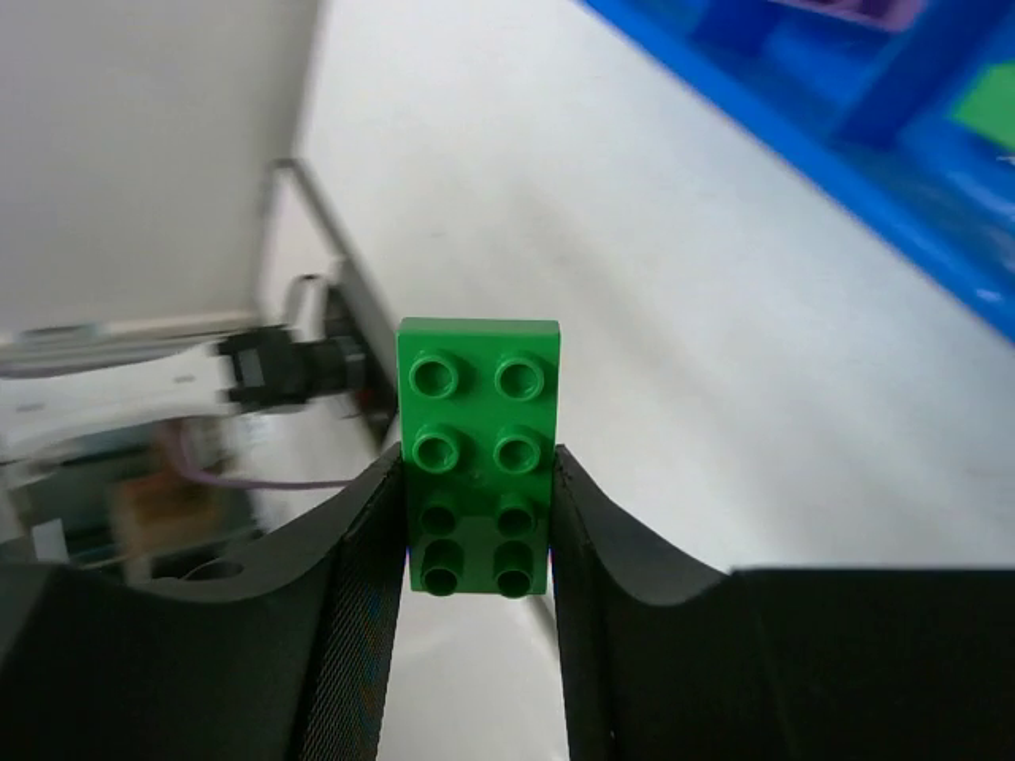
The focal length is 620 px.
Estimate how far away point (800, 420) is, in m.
0.314
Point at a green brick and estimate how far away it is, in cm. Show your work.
Pixel: (478, 379)
Edges: (402, 456), (552, 459)
Span in pixels = √((552 − 402)² + (459 − 456)²) = 150 px
Actual span ≈ 3.0 cm
Depth = focal length × actual span / span in pixels = 620 × 3.0 / 150 = 12.4 cm
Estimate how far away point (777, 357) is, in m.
0.319
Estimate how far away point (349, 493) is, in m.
0.110
